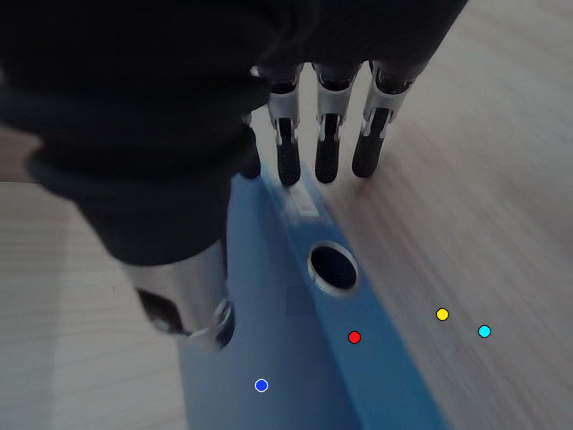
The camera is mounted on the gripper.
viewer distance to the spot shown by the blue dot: 12.8 centimetres
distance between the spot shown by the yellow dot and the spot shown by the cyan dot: 1.5 centimetres
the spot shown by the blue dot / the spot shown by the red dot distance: 5.7 centimetres
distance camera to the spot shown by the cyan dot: 11.4 centimetres
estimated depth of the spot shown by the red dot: 9.5 centimetres
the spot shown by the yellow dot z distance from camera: 12.1 centimetres
